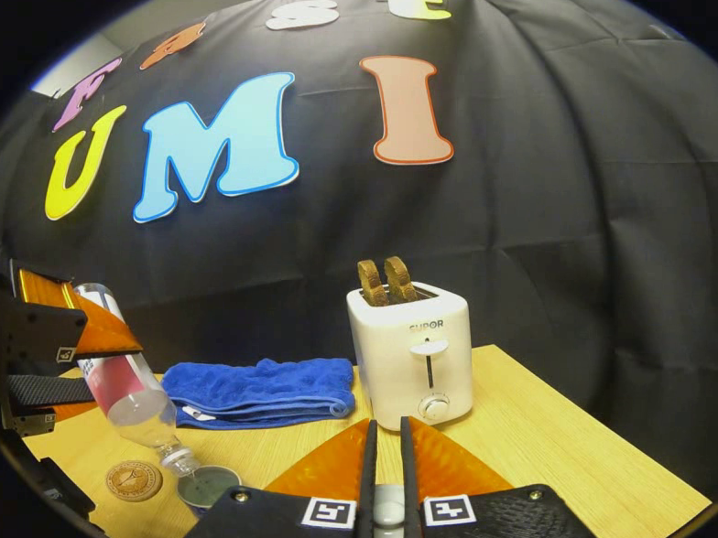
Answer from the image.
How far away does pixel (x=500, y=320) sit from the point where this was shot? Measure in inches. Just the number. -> 20.2
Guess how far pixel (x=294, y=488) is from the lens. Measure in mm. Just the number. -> 70
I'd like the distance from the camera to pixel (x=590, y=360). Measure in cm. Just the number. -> 40.0
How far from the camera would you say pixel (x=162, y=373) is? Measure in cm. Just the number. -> 49.9
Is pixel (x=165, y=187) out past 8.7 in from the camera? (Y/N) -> Y
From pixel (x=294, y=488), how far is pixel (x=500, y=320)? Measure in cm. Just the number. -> 53.7
